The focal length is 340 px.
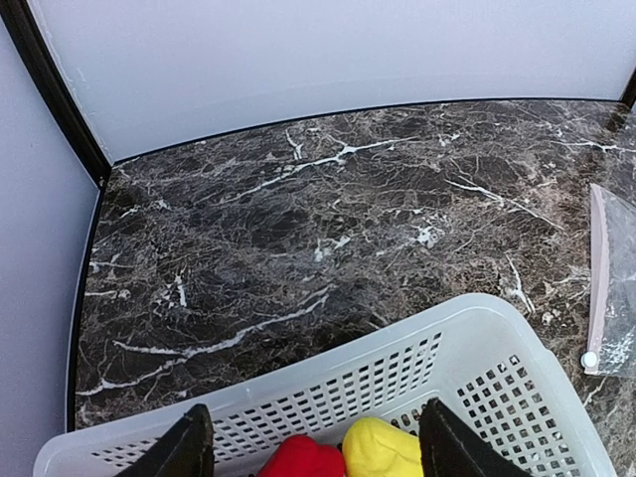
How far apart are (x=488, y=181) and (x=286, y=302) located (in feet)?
0.97

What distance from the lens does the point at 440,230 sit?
35.8 cm

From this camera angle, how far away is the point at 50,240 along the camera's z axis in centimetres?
34.7

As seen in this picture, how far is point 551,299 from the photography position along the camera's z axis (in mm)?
295

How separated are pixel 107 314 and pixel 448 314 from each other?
1.100ft

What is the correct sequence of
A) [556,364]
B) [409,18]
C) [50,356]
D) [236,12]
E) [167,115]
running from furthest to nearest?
[167,115], [409,18], [236,12], [50,356], [556,364]

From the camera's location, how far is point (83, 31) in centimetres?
32.8

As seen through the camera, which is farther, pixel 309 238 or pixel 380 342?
pixel 309 238

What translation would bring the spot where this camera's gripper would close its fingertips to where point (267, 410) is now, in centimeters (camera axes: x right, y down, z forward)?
(-2.7, 4.8, 9.2)

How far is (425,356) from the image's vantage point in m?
0.21

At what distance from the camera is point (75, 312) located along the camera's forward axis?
1.085 ft

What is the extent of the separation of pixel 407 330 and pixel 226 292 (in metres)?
0.20

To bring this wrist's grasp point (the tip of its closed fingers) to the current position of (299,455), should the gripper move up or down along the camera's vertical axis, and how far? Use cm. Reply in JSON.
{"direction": "down", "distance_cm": 8.5}

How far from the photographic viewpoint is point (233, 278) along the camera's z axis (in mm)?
341

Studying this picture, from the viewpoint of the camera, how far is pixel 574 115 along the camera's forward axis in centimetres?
48.7

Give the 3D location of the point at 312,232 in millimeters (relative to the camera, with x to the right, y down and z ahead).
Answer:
(3, -8, 369)

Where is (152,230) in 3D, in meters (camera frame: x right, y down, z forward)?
(-0.192, -0.012, 0.389)

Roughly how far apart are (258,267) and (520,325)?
24.9 cm

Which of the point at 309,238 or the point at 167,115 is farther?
the point at 167,115

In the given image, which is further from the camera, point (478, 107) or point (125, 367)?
point (478, 107)

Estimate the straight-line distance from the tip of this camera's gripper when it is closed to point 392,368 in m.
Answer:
0.13

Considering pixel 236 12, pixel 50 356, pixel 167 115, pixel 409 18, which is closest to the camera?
pixel 50 356

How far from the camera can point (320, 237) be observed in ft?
1.19

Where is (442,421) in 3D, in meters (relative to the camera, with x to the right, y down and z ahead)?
(0.035, 0.047, 0.075)

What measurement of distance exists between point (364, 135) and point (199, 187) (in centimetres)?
23.5

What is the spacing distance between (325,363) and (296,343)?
0.12 meters

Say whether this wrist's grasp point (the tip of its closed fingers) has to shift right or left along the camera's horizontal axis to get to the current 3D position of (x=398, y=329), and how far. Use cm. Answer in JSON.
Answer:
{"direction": "right", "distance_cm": 5.0}
